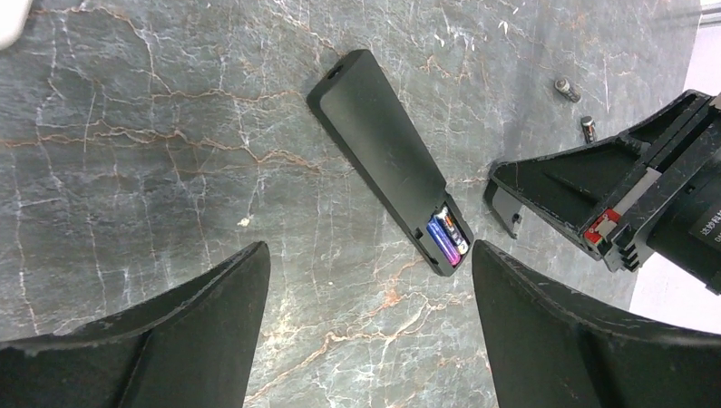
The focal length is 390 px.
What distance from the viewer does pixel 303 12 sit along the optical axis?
16.5cm

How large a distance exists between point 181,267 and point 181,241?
0.033 ft

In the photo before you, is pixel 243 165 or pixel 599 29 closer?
pixel 243 165

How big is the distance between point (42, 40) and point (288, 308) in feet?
0.432

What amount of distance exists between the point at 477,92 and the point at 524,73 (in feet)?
0.213

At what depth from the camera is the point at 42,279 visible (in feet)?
0.402

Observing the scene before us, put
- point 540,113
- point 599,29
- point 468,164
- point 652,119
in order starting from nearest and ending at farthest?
point 652,119, point 468,164, point 540,113, point 599,29

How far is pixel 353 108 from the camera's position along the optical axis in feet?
0.571

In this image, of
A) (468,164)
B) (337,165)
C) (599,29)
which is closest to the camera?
(337,165)

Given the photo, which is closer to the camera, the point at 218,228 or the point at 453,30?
the point at 218,228

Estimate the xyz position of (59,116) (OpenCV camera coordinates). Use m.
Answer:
(-0.090, -0.026, 0.119)

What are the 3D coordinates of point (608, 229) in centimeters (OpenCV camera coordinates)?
(12.8, 1.3, 19.7)

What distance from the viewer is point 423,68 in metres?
0.218

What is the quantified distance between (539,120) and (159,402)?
325 mm

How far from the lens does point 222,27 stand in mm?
145

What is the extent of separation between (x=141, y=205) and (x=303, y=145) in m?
0.068

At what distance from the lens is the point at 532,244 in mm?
349

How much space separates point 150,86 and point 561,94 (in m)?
0.330

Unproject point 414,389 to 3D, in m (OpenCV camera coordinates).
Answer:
(0.036, 0.124, 0.261)

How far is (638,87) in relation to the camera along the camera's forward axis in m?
0.486

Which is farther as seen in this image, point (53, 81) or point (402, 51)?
point (402, 51)

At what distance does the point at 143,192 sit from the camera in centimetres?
13.7

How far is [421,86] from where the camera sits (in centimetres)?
21.9
